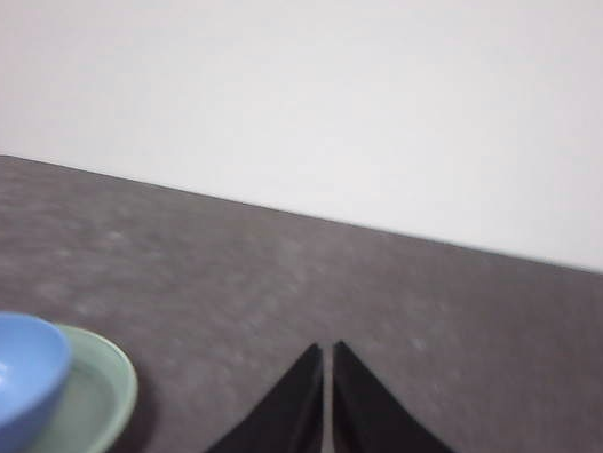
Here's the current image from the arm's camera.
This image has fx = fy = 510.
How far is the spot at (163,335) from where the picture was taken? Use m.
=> 0.481
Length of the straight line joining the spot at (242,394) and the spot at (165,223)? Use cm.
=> 37.0
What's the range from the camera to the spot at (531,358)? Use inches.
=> 19.0
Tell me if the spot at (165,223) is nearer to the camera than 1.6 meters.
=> yes
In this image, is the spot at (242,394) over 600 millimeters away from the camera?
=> no
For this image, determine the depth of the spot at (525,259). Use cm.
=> 69.9
